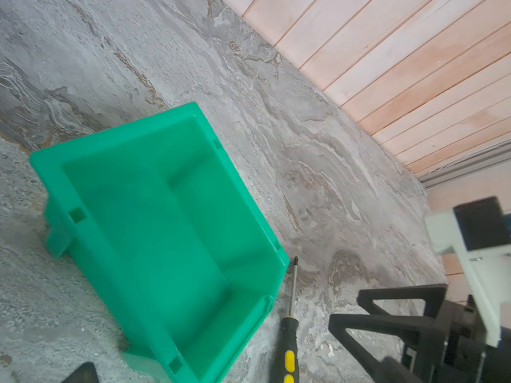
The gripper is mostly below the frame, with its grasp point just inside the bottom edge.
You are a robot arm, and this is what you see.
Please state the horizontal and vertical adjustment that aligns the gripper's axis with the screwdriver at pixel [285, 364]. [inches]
1.9 in right, then 6.1 in down
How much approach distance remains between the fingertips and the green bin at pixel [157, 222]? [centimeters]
15.9 cm
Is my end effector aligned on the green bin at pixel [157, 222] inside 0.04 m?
No
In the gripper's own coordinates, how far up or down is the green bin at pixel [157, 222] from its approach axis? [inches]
1.2 in down
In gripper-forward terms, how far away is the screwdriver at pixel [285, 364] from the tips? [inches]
4.7 in
